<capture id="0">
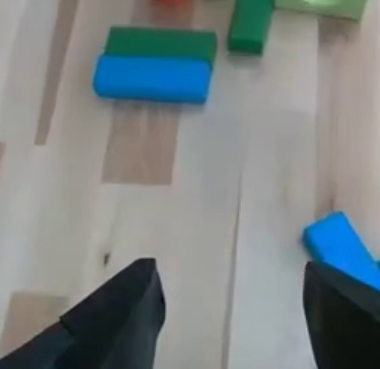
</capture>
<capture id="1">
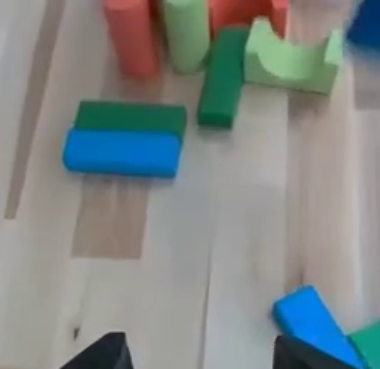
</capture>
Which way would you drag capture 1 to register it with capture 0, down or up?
Up
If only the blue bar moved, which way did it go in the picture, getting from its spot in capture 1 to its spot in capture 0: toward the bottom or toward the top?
Toward the top
